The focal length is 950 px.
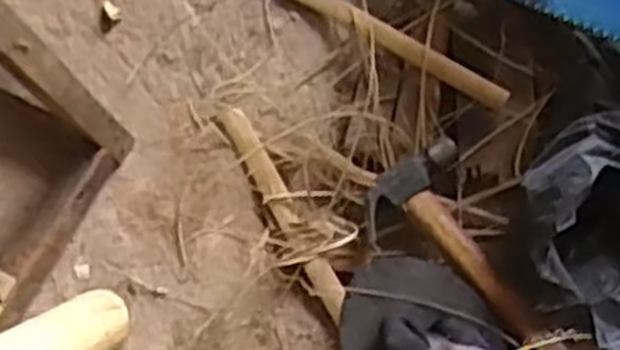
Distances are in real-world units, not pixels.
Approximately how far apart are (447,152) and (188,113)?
19.7 cm

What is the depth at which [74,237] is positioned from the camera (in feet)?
2.347

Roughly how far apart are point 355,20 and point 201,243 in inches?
8.00

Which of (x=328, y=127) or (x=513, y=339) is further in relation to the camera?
(x=328, y=127)

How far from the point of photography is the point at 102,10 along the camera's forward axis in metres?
0.767

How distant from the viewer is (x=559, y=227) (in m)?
0.613

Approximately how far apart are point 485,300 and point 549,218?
9.0cm

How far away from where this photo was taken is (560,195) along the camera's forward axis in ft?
1.995

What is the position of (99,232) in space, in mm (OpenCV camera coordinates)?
(-149, 42, 715)

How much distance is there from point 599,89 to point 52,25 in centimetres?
42.2

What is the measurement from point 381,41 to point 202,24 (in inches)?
5.43

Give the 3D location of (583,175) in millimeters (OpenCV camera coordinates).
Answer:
(177, 0, 601)

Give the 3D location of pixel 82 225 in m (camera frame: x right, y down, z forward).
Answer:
(-0.161, 0.037, 0.718)

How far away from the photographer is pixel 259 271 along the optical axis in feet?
2.331

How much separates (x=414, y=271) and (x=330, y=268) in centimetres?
7.0

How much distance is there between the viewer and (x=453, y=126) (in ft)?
2.374

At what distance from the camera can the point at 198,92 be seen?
742 millimetres

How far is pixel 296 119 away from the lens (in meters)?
0.720

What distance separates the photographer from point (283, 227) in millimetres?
708
